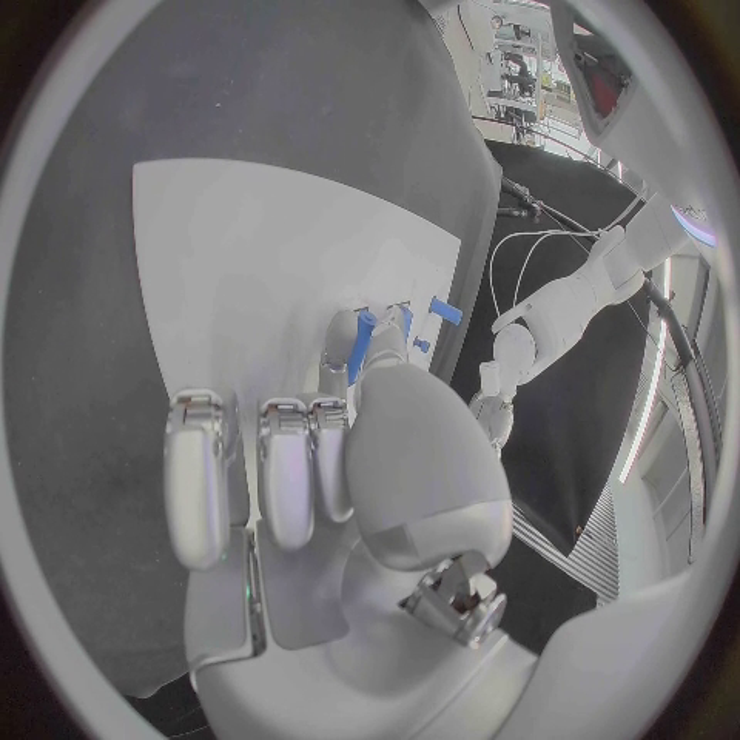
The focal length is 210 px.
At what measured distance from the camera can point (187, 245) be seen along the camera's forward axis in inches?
2.55

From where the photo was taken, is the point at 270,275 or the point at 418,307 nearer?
the point at 270,275

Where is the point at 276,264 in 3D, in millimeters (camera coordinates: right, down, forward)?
(-48, -47, 104)

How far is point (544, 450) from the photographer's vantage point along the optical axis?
0.718 metres

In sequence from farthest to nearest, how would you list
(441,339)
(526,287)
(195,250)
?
(526,287) > (441,339) > (195,250)

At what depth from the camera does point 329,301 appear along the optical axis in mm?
143

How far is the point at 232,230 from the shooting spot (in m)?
0.079

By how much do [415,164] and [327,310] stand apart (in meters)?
0.150

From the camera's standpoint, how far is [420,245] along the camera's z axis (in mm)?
217

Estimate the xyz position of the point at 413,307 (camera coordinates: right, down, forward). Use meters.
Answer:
(0.063, -0.062, 0.250)

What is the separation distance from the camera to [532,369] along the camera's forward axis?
0.315 m

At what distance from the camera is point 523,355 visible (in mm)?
316

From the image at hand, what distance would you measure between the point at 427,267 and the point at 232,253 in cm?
23.0

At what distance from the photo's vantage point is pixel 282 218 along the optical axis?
0.316 feet

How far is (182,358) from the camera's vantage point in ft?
0.256

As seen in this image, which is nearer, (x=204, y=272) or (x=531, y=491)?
(x=204, y=272)

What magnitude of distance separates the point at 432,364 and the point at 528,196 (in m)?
0.626

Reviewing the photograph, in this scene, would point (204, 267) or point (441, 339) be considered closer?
point (204, 267)

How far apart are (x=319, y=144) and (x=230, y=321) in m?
0.097

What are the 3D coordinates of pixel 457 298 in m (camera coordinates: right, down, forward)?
(0.207, -0.126, 0.422)

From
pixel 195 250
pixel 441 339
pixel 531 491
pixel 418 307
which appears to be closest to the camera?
pixel 195 250

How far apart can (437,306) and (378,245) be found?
0.138 m
